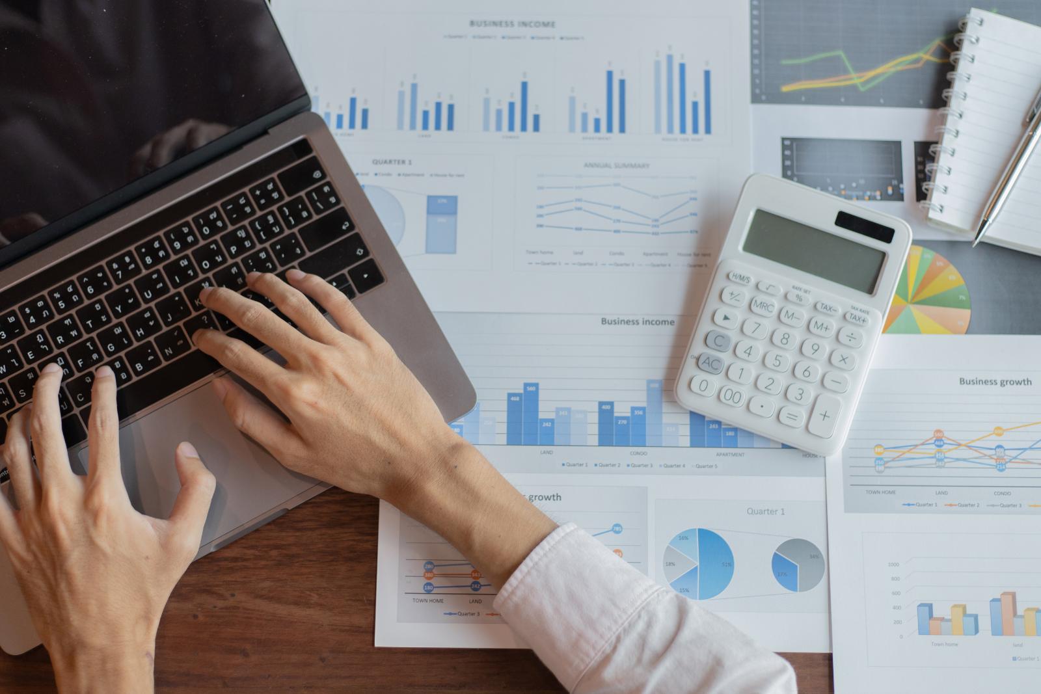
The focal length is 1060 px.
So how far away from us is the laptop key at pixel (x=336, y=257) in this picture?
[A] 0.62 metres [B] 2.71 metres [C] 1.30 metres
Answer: A
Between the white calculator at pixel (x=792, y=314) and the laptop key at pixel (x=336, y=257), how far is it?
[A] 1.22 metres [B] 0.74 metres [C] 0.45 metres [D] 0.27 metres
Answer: D
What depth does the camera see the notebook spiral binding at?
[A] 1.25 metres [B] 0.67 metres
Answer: B
